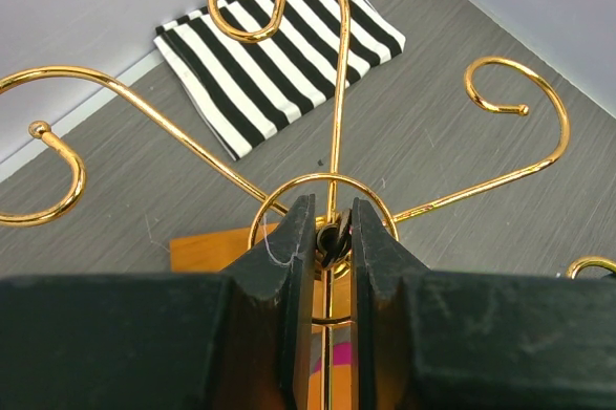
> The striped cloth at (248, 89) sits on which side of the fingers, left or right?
Left, no doubt.
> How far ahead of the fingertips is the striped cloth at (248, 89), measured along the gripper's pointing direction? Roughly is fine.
Approximately 0.31 m.
